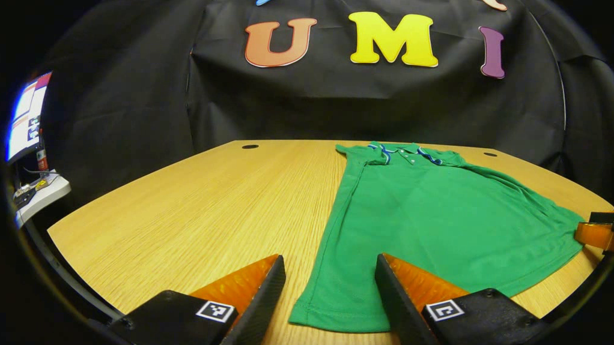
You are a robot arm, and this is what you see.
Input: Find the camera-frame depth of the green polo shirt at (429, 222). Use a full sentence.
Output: The green polo shirt at (429, 222) has a depth from the camera of 17.9 cm.
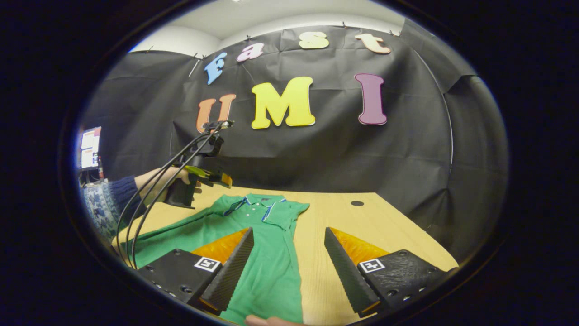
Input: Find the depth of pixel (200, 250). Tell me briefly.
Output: Pixel (200, 250) has a depth from the camera of 8.3 cm.
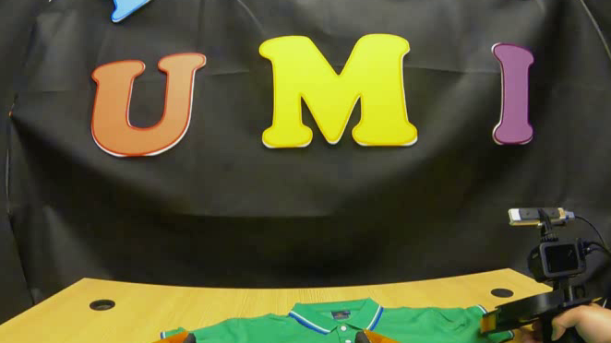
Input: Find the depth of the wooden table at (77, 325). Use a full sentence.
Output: The wooden table at (77, 325) has a depth from the camera of 32.6 cm.
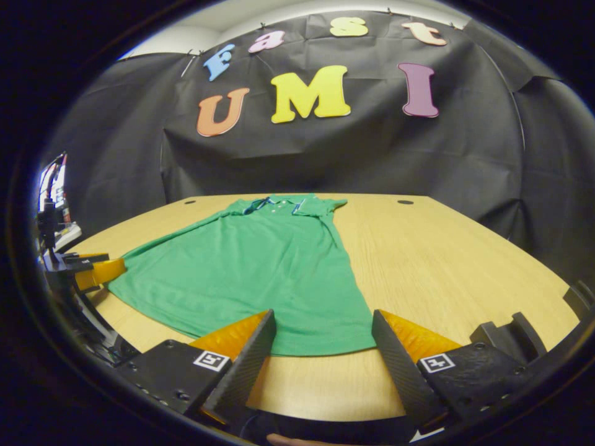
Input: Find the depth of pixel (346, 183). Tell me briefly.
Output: Pixel (346, 183) has a depth from the camera of 75.6 cm.
